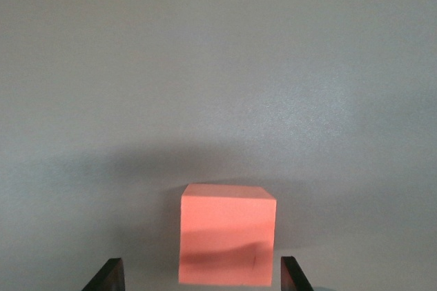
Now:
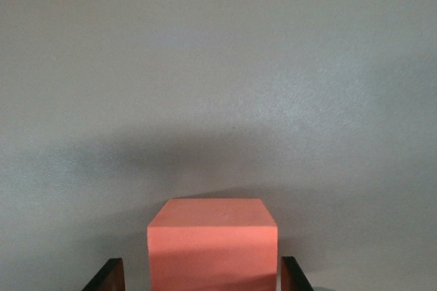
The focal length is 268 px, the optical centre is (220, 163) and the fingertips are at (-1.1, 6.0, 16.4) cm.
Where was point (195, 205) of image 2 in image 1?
[211, 187]
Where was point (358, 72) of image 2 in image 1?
[341, 93]
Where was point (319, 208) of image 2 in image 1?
[307, 197]
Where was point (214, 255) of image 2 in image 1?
[229, 219]
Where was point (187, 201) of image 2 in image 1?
[204, 185]
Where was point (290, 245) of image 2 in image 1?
[283, 226]
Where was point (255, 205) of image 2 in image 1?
[258, 189]
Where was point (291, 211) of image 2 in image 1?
[285, 198]
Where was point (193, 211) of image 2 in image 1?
[211, 190]
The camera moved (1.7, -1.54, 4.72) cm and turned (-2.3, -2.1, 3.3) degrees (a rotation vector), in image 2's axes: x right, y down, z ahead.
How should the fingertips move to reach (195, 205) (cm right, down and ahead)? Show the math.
In image 1: (211, 187)
Lens distortion: small
Corrected for the turn = (211, 187) rotated by (2.3, 2.1, -3.3) degrees = (222, 176)
Parallax in y = 176 - 205 = -29 px
Pixels from centre = 176 - 163 = 13 px
Depth = (focal length * move down - pixels from centre * move ahead) / parallax = (268 * (-1.54) - 13 * 4.72) / (-29) = (-412.72 - 61.36) / (-29) = -474.08 / (-29) = 16.3 cm
Right of the camera = (x - centre x) * depth / focal length = (195 - 220) * 16.3 / 268 = -1.5 cm
Down from the camera = (y - centre y) * depth / focal length = (205 - 163) * 16.3 / 268 = 2.6 cm
Offset = (right, down, depth) - fingertips = (-1.5, 2.6, 16.3) - (-1.1, 6.0, 16.4) = (-0.4, -3.4, -0.1) cm
Would closing now pinch that exact spot? no
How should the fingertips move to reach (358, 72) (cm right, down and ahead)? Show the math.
In image 1: (341, 93)
Lens distortion: small
Corrected for the turn = (341, 93) rotated by (2.3, 2.1, -3.3) degrees = (350, 73)
Parallax in x = 350 - 358 = -8 px, too small to triangulate
Depth by eye ~ 17.1 cm
Right of the camera = (x - centre x) * depth / focal length = (358 - 220) * 17.1 / 268 = 8.8 cm
Down from the camera = (y - centre y) * depth / focal length = (72 - 163) * 17.1 / 268 = -5.8 cm
Offset = (right, down, depth) - fingertips = (8.8, -5.8, 17.1) - (-1.1, 6.0, 16.4) = (9.9, -11.8, 0.7) cm
Would closing now pinch that exact spot? no
